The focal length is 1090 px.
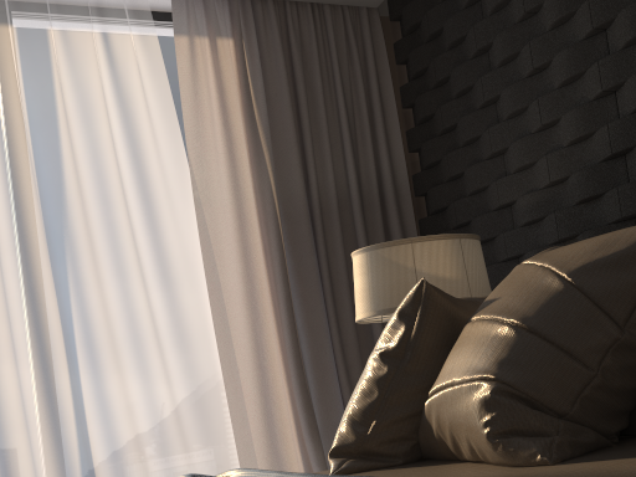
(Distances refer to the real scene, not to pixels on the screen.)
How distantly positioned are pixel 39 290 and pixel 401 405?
226cm

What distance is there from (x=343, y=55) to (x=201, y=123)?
0.78m

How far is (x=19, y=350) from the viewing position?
165 inches

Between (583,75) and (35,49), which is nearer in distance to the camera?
(583,75)

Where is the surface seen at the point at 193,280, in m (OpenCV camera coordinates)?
(-0.49, 0.17, 4.48)

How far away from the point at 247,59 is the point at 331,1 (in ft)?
1.62

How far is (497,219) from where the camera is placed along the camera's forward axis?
4.13 meters

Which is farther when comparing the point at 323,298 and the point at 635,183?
the point at 323,298

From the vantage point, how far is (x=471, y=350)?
6.49ft

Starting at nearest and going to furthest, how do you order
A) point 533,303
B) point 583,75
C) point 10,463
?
point 533,303 → point 583,75 → point 10,463

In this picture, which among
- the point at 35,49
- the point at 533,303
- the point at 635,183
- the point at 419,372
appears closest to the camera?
the point at 533,303

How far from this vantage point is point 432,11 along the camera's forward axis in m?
4.51

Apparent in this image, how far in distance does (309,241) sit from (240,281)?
0.34m

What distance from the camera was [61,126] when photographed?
435 cm

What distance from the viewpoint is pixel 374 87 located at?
16.3ft

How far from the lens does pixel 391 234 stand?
485cm

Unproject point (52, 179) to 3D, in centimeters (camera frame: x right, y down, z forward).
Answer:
(-99, -22, 435)

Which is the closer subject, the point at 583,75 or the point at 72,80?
the point at 583,75

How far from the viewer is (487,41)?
407 cm

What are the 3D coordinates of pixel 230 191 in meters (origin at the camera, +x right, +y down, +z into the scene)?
(-0.35, -0.19, 4.61)

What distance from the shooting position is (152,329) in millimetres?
4358

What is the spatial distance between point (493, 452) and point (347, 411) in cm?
59

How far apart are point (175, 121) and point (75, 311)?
34.3 inches
